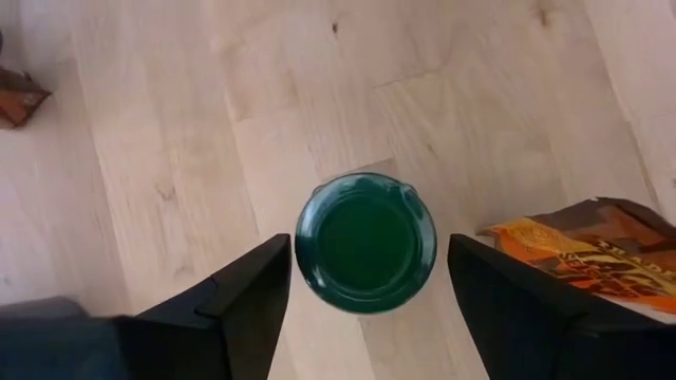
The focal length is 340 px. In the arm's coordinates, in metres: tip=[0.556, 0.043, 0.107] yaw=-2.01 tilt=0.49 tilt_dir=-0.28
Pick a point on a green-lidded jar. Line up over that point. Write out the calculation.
Green-lidded jar: at (364, 228)
Spot straight below the gripper: (372, 252)
Error right in the image ≈ -0.001 m
Error up in the image ≈ 0.007 m
Image right, in the arm's axes = (cos(yaw), sin(yaw)) = (cos(-2.01), sin(-2.01)) = (-0.425, -0.905)
Image up, in the arm's axes = (-sin(yaw), cos(yaw)) = (0.905, -0.425)
Move = error right × image right + error up × image up = -0.001 × (-0.425, -0.905) + 0.007 × (0.905, -0.425) = (0.007, -0.002) m
Target = tip + move = (0.556, 0.043) + (0.007, -0.002) = (0.563, 0.041) m
Length of the move = √(0.007² + (-0.002)²) = 0.007 m
Already lined up (within 0.02 m)? 0.007 < 0.02, so yes
